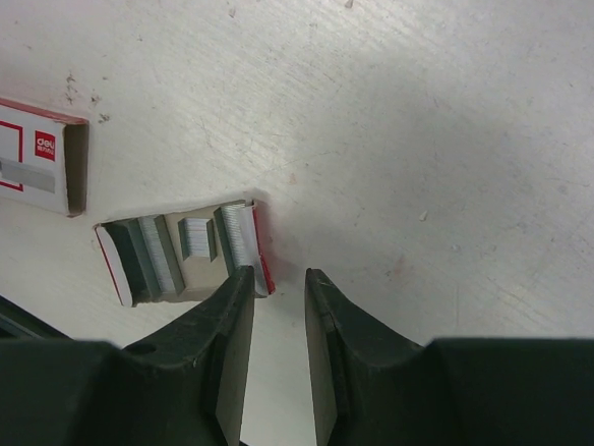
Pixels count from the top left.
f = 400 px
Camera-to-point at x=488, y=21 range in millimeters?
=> 125 millimetres
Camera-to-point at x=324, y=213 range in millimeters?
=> 155 millimetres
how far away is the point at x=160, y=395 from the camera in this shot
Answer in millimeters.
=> 47 millimetres
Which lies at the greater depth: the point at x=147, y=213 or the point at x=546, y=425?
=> the point at x=147, y=213
